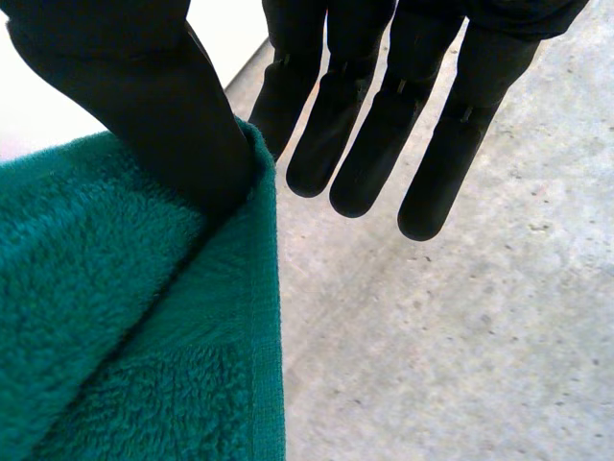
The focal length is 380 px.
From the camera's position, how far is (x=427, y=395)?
1.909 feet

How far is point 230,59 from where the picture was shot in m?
0.936

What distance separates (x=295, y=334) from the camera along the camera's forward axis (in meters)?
0.691

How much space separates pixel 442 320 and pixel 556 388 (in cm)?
17.1

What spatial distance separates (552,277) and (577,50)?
0.394 m

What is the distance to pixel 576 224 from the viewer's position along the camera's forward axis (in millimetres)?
563

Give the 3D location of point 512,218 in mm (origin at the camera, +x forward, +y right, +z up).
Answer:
(605, 337, 14)

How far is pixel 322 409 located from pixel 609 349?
42.6 cm

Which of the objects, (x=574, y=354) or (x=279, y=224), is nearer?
(x=574, y=354)

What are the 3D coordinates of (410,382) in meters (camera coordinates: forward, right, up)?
(0.597, 0.169, -0.246)

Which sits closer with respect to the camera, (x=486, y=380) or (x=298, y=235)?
(x=486, y=380)

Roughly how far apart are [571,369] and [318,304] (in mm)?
389

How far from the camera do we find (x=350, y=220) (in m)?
0.720

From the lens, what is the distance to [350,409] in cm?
61.8

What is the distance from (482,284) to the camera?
59.6 cm

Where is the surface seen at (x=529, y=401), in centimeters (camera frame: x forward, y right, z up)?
(52.6, 31.7, -24.5)

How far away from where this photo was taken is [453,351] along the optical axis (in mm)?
585

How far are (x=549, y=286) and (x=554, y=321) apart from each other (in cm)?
5.0

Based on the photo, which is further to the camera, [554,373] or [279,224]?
[279,224]

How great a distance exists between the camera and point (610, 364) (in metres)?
0.499

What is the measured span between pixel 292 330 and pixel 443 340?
26.3cm
